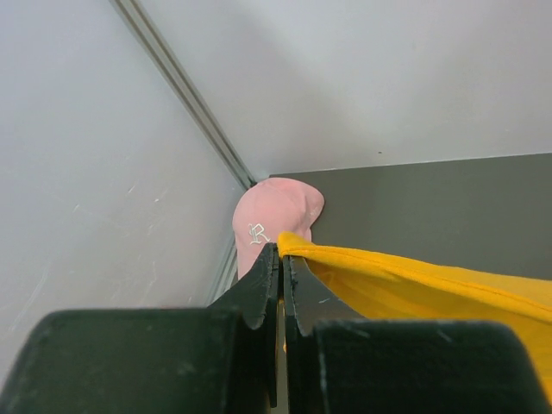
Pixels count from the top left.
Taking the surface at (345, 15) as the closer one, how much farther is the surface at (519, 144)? 99 mm.
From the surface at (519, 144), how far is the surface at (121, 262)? 727 mm.
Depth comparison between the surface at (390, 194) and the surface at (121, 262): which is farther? The surface at (390, 194).
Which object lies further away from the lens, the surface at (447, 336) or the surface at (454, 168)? The surface at (454, 168).
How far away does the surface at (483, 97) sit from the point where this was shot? 550 mm.
